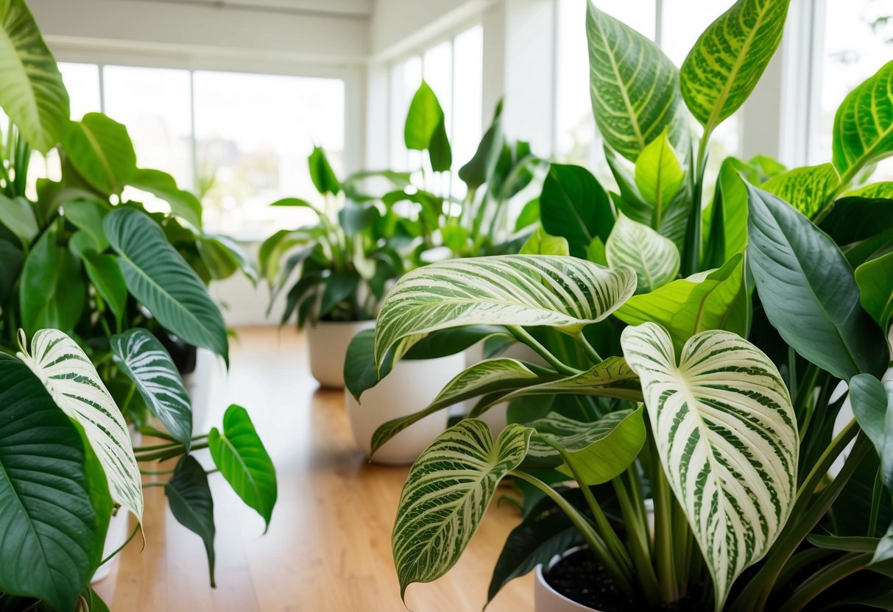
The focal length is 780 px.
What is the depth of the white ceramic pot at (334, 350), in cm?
344.3
